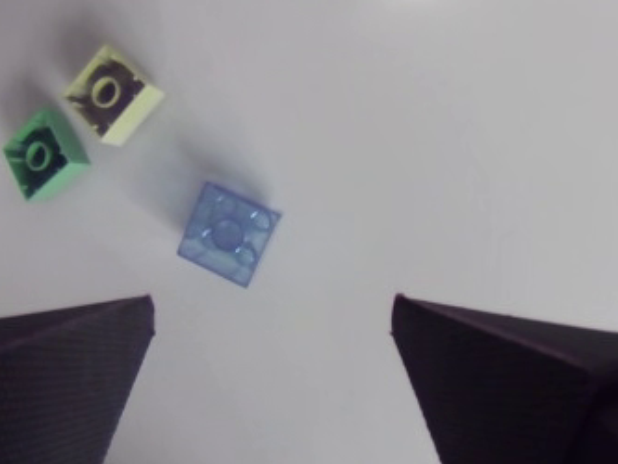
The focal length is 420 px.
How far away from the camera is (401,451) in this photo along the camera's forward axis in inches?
7.41

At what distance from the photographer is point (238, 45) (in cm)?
17.3

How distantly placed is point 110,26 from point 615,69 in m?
0.261

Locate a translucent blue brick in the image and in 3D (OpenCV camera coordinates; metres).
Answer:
[227,234], at (-0.031, 0.001, 0.159)

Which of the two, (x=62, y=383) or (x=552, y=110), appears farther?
(x=552, y=110)

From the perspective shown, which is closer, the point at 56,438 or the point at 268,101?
the point at 56,438

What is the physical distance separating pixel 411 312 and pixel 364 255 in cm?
7.0

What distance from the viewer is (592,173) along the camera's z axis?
17.3cm

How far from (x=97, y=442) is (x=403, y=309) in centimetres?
8.7

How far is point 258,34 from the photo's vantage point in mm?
172

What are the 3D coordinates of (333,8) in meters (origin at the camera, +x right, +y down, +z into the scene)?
(0.012, -0.099, 0.170)

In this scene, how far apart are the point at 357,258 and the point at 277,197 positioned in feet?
0.141

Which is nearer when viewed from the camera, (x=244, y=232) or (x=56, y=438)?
(x=56, y=438)

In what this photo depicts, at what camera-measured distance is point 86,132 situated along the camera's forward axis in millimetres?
178

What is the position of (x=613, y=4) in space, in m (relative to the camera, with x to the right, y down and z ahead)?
(0.172, -0.119, 0.163)

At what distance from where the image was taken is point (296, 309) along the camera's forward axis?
0.183 m

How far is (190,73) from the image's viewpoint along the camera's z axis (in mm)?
175

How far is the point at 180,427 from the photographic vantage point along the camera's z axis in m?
0.191
